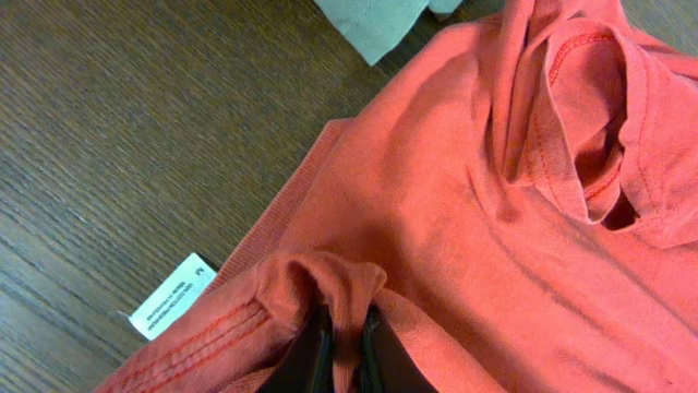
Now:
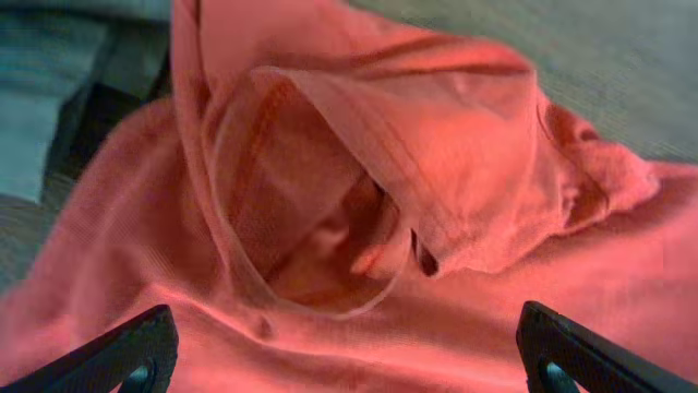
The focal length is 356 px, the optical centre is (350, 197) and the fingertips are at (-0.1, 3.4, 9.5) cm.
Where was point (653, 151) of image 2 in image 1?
out of view
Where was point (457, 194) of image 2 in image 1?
[667, 168]
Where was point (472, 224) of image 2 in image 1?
[669, 197]
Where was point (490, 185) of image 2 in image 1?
[694, 170]
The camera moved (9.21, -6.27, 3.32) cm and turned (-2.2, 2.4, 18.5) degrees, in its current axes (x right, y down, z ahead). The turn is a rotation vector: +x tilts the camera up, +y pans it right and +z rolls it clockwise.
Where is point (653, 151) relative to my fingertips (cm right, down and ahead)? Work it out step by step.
Same point in image 1: out of view, so can't triangulate
Depth ≈ 19.7 cm
Right of the camera ≈ 17.1 cm
Down from the camera ≈ -2.6 cm
Offset = (right, down, depth) − fingertips = (17.1, -2.6, 19.7) − (-0.1, 3.4, 9.5) = (17.2, -6.0, 10.2) cm
Between the fingers? no
